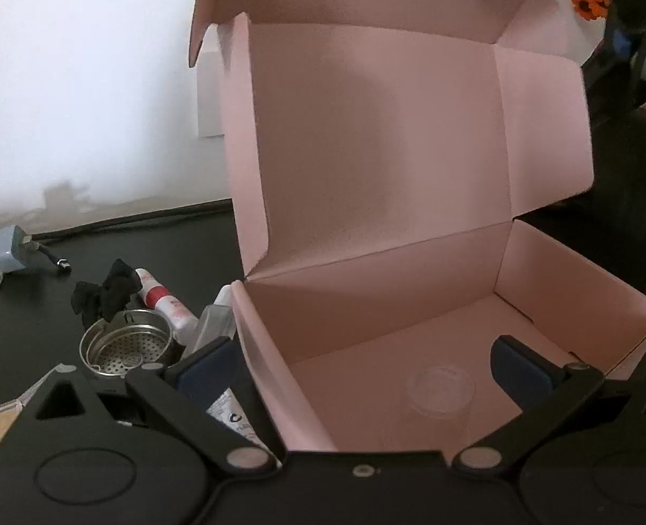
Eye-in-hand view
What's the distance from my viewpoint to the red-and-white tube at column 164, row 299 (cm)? approx. 22.2 cm
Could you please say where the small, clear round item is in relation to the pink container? The small, clear round item is inside the pink container.
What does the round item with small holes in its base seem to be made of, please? It seems to be made of shiny metal.
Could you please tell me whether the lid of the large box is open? Yes, the lid of the box is open.
